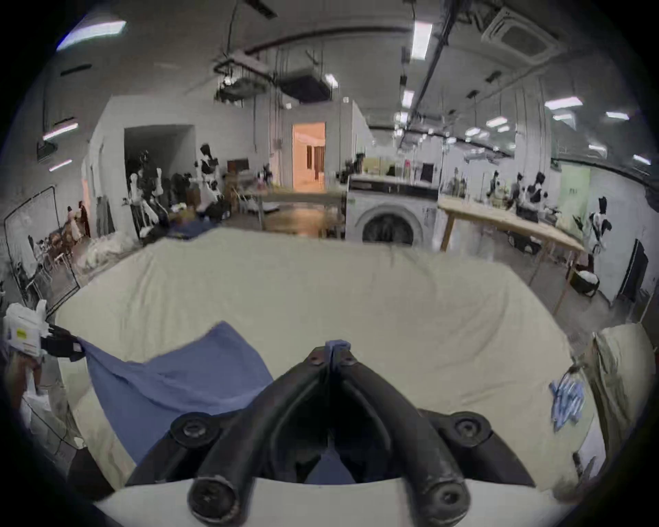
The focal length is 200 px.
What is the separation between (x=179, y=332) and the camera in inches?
14.45

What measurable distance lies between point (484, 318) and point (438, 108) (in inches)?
334.08

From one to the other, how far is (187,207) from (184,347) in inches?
128.38

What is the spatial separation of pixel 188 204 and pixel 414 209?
195.59 inches

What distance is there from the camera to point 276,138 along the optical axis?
5.284 m

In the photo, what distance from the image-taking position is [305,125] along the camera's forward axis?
538.0 cm

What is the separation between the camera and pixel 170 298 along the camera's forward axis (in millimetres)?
471

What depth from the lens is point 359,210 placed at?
1218 mm

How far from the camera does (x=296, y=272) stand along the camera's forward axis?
64.7 centimetres

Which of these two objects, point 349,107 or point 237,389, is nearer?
point 237,389

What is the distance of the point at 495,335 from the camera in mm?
361

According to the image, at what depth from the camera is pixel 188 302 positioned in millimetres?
467

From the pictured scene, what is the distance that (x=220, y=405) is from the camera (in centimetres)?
23.6

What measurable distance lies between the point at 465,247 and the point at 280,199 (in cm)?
283.5

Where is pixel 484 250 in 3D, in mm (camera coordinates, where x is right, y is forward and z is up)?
(2570, 2571, 221)

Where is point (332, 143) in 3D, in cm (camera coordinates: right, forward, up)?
(10.3, 529.7, 370.0)

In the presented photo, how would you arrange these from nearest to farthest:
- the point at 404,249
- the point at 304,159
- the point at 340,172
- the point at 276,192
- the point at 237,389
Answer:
the point at 237,389 < the point at 404,249 < the point at 276,192 < the point at 340,172 < the point at 304,159

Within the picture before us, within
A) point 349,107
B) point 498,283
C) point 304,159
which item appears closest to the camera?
point 498,283

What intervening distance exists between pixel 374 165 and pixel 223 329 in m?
7.206

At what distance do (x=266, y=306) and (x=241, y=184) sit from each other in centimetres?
456.2

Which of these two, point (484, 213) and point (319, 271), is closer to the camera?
point (319, 271)

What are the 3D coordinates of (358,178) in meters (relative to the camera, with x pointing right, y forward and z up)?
(0.184, 1.140, 0.534)

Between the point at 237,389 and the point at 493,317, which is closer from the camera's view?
the point at 237,389
